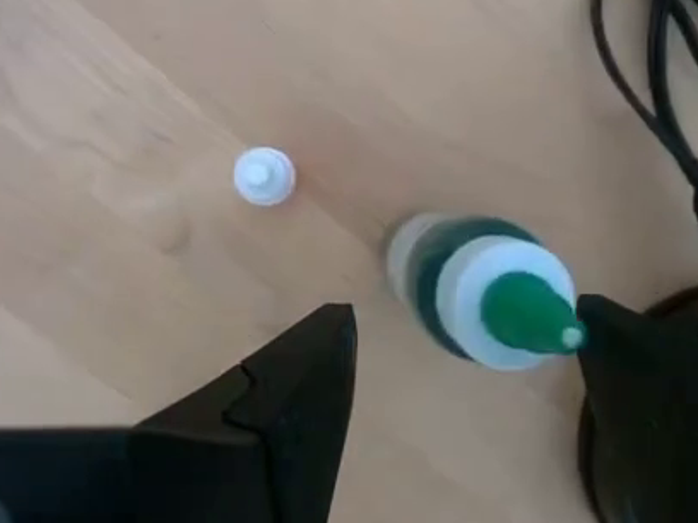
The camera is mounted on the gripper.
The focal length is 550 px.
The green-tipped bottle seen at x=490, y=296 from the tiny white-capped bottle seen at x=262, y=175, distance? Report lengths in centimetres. 7.7
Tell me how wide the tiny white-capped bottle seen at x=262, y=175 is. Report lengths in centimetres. 1.7
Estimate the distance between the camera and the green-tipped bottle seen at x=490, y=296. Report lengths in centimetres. 10.6
